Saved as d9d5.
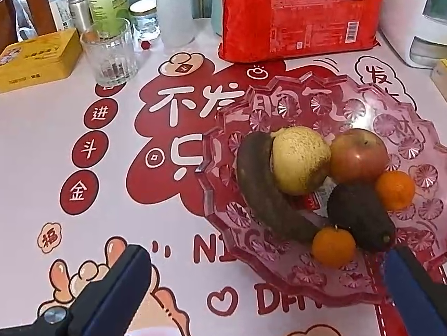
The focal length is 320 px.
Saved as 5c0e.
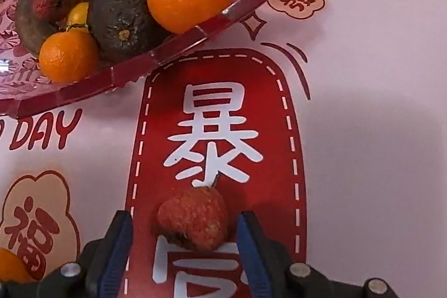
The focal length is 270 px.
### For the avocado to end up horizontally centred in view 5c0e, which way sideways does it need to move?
right

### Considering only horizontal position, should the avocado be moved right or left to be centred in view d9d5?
left

